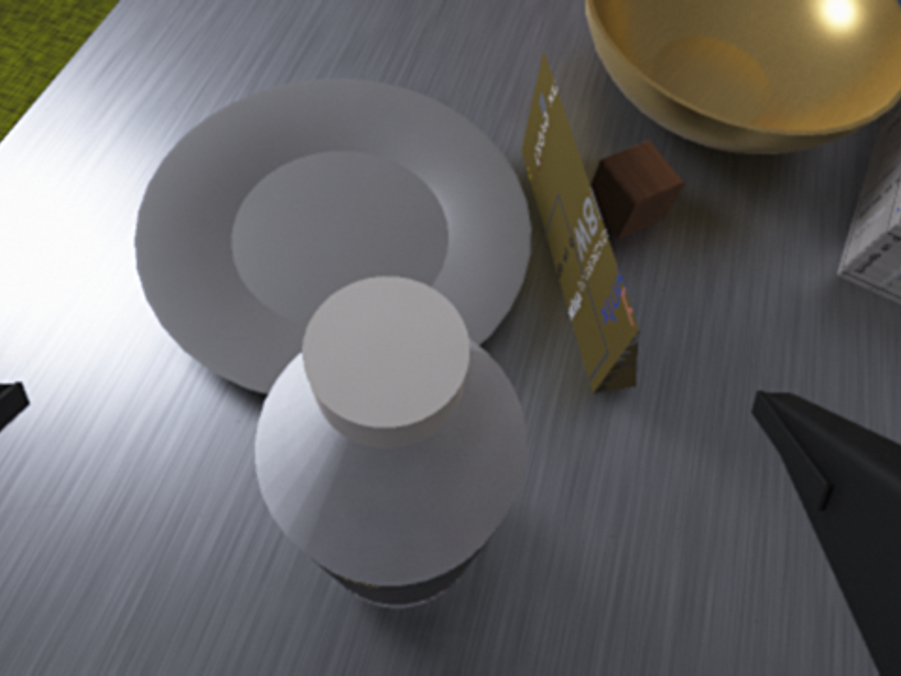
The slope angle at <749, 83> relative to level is 0 degrees.
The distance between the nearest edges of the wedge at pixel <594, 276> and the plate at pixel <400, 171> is 11 mm.
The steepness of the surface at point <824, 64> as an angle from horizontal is 41 degrees.
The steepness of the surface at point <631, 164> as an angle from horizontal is 0 degrees.
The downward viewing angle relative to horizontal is 64 degrees.
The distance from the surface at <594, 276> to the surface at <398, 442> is 190 mm.
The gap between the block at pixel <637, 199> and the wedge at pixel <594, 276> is 7 mm.
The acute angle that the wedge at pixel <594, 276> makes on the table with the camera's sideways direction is 79 degrees.
